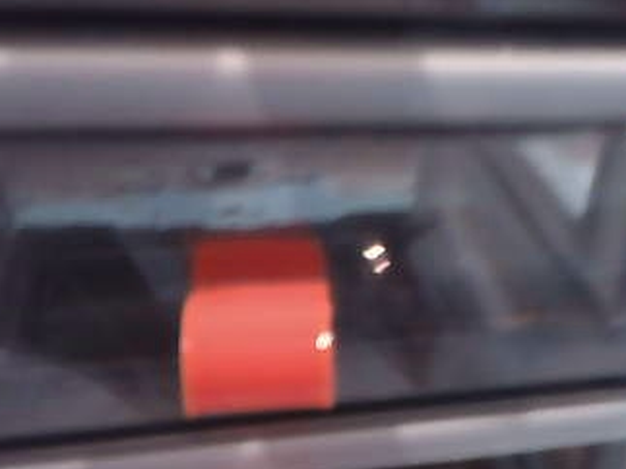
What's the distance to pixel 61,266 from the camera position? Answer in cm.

10.4 centimeters

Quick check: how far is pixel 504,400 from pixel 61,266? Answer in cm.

6.2 centimeters

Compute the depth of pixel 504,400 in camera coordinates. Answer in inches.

4.8 inches

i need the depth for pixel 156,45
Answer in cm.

9.4 centimeters

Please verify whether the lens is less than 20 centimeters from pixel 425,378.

yes

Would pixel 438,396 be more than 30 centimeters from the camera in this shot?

no

